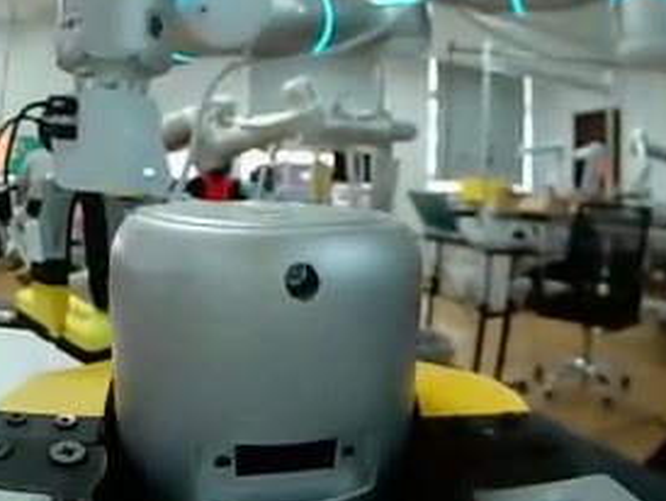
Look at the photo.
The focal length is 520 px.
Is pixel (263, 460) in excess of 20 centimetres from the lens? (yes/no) no
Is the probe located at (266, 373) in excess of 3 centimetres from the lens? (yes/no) yes
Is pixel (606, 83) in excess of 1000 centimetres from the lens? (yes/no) no
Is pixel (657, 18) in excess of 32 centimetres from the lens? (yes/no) yes
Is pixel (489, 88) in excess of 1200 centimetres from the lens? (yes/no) no
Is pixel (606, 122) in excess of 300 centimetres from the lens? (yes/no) yes
